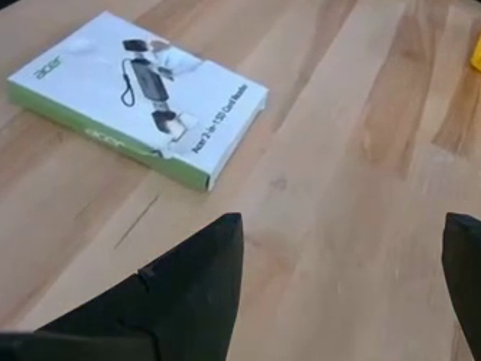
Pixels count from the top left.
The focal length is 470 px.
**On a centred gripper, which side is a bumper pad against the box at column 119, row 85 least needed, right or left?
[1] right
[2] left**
[1] right

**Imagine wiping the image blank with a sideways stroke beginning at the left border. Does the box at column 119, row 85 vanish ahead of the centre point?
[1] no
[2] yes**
[2] yes

